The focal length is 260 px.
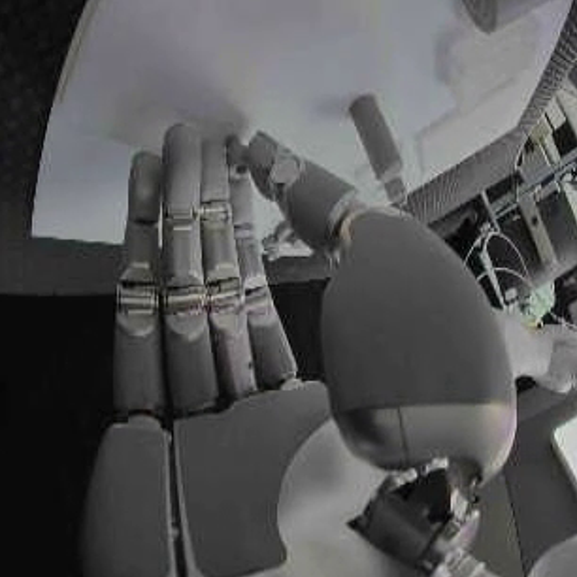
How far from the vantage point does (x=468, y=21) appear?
3.35 inches

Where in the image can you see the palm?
(215,353)

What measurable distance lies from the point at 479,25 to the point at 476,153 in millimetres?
302

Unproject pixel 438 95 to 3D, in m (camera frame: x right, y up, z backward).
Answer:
(0.112, 0.112, -0.143)

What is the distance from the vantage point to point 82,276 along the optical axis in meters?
0.223

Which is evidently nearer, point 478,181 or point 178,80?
point 178,80

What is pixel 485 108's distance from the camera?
6.60 inches

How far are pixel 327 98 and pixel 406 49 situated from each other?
0.051m

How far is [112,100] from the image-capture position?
7.5cm

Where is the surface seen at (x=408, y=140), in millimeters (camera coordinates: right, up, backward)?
(108, 104, -193)

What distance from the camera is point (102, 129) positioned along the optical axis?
0.084 m

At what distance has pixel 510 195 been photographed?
0.893 meters

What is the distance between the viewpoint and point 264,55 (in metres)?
0.086

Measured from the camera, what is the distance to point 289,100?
0.376 feet

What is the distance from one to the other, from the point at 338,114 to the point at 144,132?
111mm

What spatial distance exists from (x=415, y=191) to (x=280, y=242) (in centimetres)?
23.0

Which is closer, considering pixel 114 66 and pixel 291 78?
pixel 114 66

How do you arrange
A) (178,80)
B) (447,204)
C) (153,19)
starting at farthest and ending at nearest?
(447,204), (178,80), (153,19)
